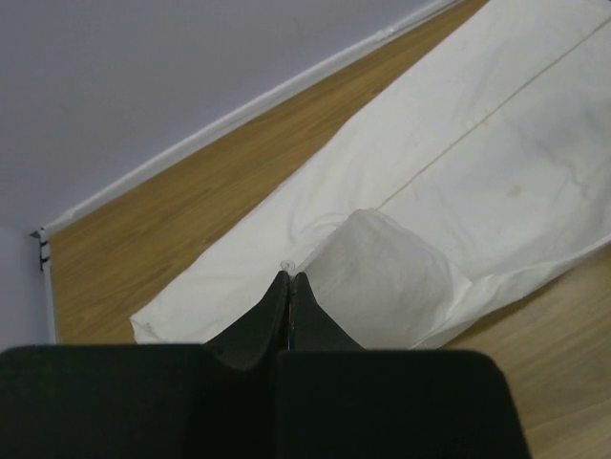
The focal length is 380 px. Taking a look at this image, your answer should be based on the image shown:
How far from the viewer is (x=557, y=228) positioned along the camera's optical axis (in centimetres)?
36.4

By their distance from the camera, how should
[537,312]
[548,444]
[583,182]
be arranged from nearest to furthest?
[548,444] < [537,312] < [583,182]

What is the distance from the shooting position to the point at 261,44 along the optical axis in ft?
1.577

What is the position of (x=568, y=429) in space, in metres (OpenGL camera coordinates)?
(0.216, -0.162, -0.306)

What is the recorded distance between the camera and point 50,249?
1.801 ft

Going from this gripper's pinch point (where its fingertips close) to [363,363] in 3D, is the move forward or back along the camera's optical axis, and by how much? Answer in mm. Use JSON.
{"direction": "back", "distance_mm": 116}

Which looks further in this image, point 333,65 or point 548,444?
point 333,65

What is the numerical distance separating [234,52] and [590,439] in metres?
0.541

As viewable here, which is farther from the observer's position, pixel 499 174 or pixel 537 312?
pixel 499 174

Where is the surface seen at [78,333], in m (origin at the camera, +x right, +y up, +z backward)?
(-0.295, -0.127, -0.476)

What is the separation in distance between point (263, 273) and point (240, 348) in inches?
14.21

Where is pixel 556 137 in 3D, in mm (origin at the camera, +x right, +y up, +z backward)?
(268, 104, -399)

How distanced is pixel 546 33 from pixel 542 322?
1.151 ft

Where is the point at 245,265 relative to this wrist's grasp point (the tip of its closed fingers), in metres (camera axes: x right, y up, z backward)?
(-0.067, -0.018, -0.294)

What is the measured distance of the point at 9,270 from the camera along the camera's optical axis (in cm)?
52.7

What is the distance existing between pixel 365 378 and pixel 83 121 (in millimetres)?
550

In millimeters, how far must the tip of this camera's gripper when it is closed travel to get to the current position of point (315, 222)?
291

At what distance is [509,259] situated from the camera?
365 mm

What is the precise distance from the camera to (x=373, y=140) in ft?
1.505

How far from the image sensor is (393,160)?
1.449ft

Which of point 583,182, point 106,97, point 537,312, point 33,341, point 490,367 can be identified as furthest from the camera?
point 33,341

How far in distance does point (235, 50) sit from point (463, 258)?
37.2 cm

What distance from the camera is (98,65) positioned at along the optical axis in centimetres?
42.2

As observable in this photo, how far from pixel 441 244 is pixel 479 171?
9.5 centimetres

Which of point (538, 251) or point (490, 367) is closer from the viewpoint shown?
point (490, 367)

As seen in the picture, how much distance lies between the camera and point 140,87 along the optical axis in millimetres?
465

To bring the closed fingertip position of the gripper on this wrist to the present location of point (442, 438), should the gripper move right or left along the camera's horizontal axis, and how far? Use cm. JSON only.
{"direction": "right", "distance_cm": 1.7}
